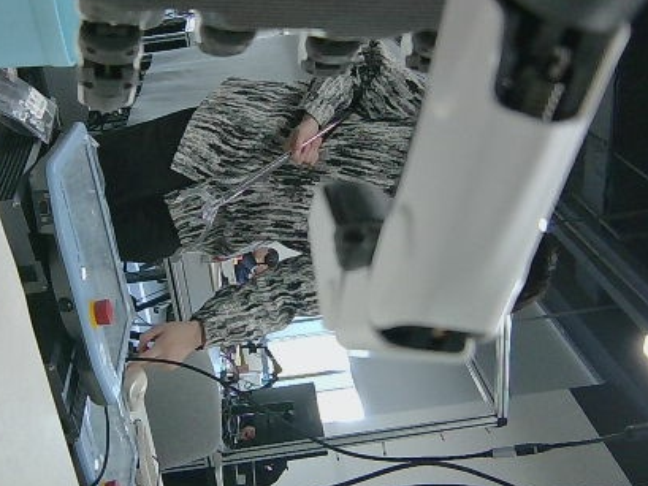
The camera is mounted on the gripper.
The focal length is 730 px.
The surface at (111,266) is at a depth of 0.94 m.
The image puts the surface at (396,268) at a depth of 0.10 m.
The distance from the camera to the surface at (396,326) is 0.10 m.
The distance between the camera and the surface at (105,447) comes out to 1.01 m.
The image puts the surface at (458,41) at a depth of 0.08 m.
The camera's distance to the surface at (99,469) is greater than its distance to the surface at (45,334) by 0.21 m.
